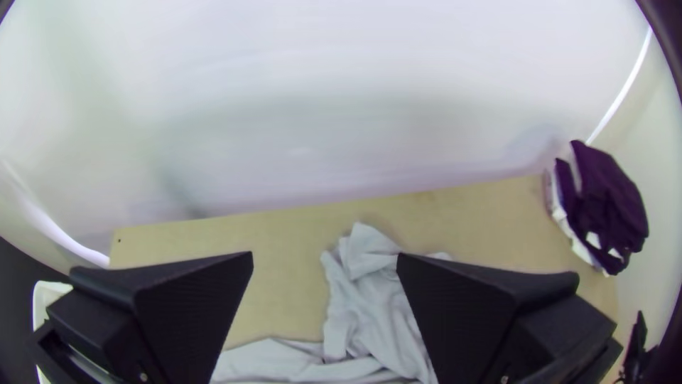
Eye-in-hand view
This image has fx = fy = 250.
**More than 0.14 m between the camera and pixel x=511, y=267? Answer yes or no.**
Yes

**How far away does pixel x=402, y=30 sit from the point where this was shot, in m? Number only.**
0.246

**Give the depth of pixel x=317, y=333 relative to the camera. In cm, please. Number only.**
28.9

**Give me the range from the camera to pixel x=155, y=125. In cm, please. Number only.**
29.6

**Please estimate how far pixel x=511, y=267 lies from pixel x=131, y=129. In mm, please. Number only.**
670

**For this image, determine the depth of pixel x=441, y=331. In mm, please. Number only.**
69

